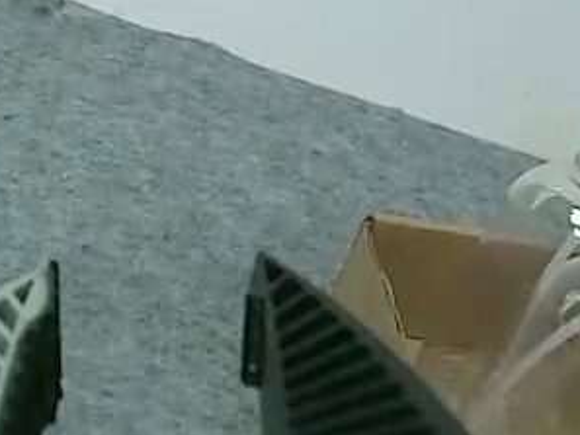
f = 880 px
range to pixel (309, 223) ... 0.379 meters
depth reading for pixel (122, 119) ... 0.397 meters
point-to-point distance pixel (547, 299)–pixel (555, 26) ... 0.245 meters
